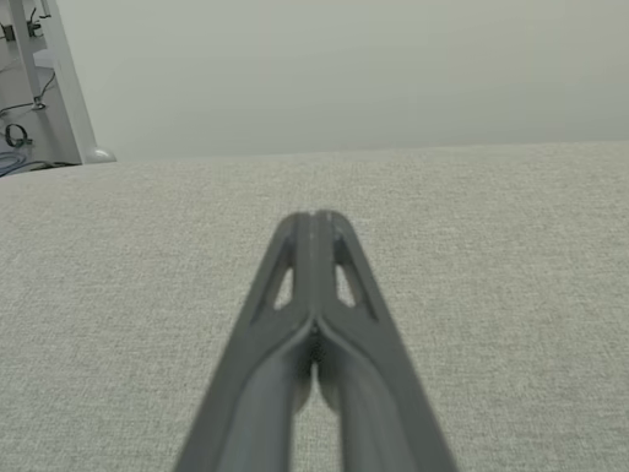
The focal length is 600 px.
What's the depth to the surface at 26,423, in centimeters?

About 27.4 centimeters.

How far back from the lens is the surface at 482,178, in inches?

I'd say 16.7 inches.

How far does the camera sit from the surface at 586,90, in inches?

I'd say 26.0 inches.

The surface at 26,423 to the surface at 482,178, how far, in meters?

roughly 0.318 meters

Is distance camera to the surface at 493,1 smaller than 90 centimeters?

yes

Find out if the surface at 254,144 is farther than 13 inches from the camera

yes

